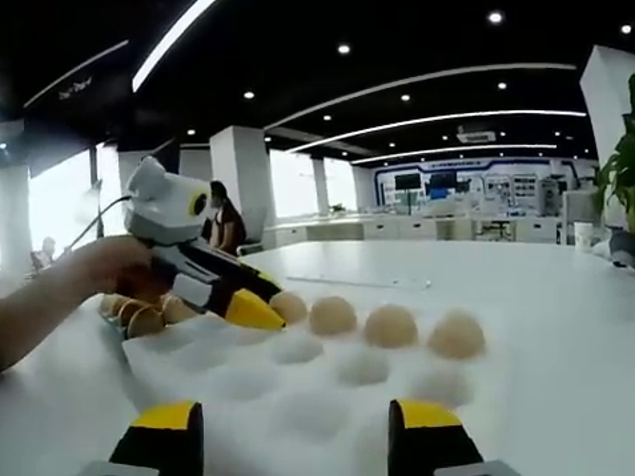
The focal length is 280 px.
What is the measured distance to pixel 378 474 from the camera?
79mm

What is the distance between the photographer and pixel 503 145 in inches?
209.02

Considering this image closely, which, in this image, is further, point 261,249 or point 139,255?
point 261,249

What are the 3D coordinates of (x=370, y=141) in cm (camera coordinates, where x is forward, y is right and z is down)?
(604.0, 121.8, -220.3)

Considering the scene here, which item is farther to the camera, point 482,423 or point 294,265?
point 294,265

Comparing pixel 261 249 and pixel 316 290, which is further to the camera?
pixel 261 249

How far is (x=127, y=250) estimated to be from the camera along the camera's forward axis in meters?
0.223

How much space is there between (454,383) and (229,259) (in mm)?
244

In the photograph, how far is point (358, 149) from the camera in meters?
6.156

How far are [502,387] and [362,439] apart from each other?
9.2cm

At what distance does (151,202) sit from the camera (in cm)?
22.9

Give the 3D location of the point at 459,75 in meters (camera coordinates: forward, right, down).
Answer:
(3.205, 2.087, -2.430)

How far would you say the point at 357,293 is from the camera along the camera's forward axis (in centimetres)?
43.1

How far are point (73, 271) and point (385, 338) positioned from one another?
11.29 inches

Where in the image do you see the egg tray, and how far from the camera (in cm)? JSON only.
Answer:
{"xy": [330, 410], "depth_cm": 12.6}

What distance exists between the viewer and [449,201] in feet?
8.665

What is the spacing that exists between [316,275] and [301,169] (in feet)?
17.924

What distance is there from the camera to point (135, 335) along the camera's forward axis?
22.9cm
